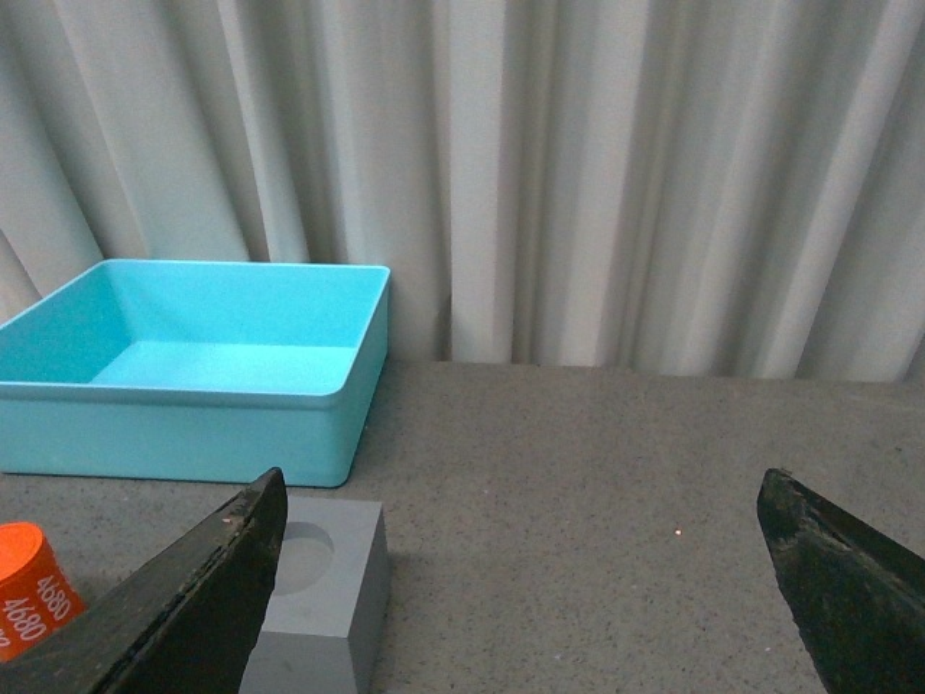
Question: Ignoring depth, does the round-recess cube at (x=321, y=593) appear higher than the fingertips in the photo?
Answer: nope

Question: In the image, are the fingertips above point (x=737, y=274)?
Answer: nope

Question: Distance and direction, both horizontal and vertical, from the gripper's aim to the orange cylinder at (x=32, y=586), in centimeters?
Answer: 24.6 centimeters to the left, 19.9 centimeters down

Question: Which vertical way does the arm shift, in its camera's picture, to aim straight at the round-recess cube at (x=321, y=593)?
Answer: down

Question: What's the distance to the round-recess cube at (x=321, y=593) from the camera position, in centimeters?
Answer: 30.0 centimeters

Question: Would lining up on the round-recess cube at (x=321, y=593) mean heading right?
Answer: nope

